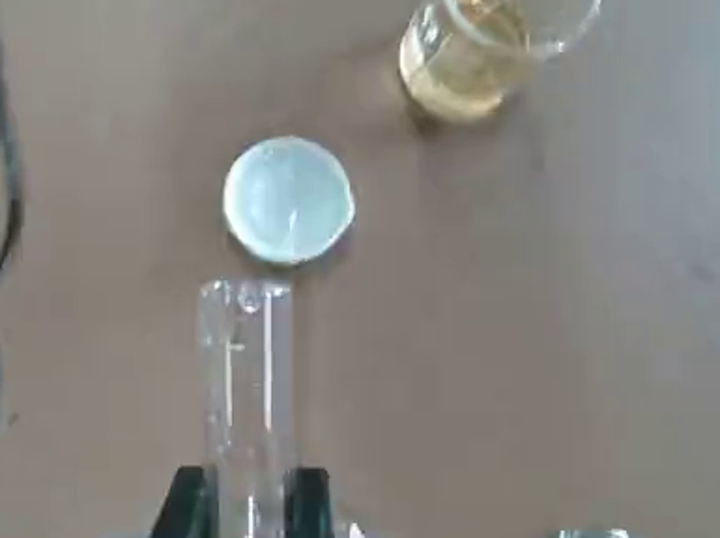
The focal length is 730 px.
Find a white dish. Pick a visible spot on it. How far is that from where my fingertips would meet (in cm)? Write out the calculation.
Where the fingertips would meet: at (254, 507), depth ≈ 15.6 cm
White dish: at (287, 202), depth ≈ 38.7 cm
Ahead = object depth - fingertip depth = 38.7 - 15.6 = 23.1 cm
Right of the fingertips ≈ 0.5 cm
Down from the fingertips ≈ -8.7 cm
Straight-line distance = √(ahead² + right² + down²) = √(23.1² + 0.5² + (-8.7)²) = 24.7 cm
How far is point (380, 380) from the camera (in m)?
0.399
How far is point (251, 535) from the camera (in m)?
0.138
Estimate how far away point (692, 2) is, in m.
0.459
